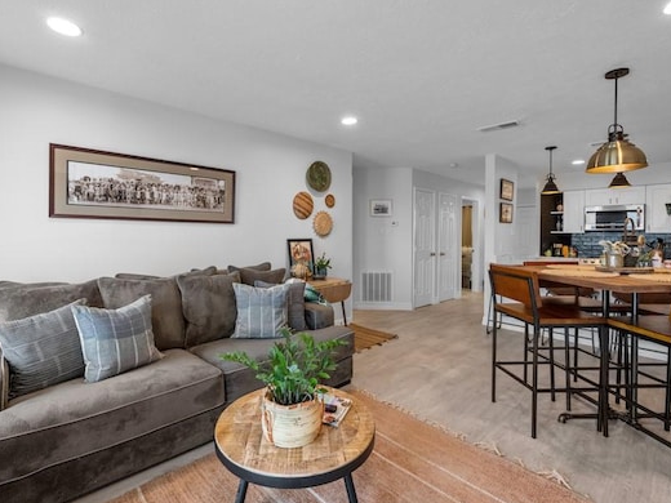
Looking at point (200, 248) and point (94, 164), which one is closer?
point (94, 164)

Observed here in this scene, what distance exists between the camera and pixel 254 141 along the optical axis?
3.87 m

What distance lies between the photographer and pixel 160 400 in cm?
187

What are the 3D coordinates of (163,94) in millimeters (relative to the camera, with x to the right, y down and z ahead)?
(-1417, -1286, 2914)

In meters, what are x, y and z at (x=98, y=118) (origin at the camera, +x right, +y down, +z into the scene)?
(-1.89, -1.06, 2.80)

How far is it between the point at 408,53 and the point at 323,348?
75.2 inches

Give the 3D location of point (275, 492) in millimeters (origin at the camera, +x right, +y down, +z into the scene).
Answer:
(-295, 1167, 1752)

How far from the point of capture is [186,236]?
336 centimetres

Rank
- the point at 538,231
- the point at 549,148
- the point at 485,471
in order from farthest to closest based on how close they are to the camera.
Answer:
1. the point at 538,231
2. the point at 549,148
3. the point at 485,471

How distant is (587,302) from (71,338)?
3429mm

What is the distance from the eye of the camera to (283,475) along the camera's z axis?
1.21 metres

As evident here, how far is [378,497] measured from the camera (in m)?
1.72

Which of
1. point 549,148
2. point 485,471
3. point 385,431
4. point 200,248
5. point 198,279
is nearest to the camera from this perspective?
point 485,471

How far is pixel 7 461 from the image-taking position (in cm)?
141

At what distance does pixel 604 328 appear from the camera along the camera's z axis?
2226 millimetres

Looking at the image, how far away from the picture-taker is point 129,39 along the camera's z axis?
2088mm

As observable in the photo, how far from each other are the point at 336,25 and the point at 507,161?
4395 millimetres

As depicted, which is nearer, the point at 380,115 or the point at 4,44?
the point at 4,44

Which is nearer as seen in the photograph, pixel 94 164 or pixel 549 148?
pixel 94 164

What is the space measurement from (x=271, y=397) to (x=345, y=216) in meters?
3.73

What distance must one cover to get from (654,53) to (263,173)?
321 centimetres

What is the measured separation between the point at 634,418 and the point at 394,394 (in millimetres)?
1488

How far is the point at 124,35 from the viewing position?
80.4 inches
